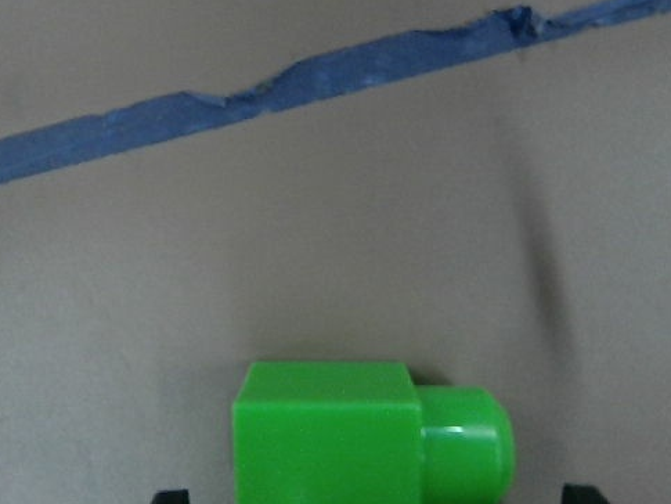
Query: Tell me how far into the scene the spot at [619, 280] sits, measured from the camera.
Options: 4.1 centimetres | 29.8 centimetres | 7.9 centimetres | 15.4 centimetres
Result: 15.4 centimetres
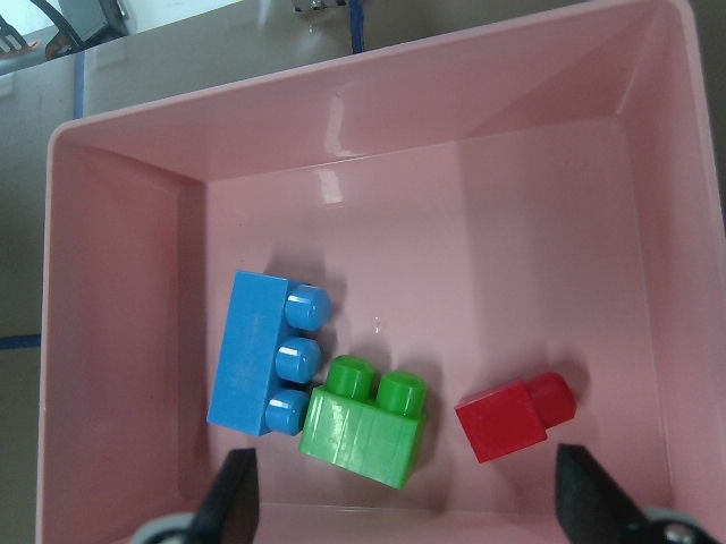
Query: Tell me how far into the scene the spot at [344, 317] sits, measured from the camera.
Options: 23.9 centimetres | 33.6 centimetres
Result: 33.6 centimetres
